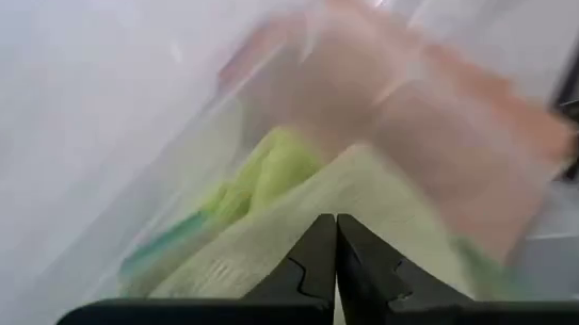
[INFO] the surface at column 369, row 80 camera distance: 245 millimetres.
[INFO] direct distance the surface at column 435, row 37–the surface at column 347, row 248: 292 millimetres.
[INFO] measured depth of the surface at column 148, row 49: 250 millimetres.
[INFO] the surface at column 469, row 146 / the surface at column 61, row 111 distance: 285 millimetres.
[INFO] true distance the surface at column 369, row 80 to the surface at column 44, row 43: 219 millimetres.
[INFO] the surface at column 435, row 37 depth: 312 millimetres.
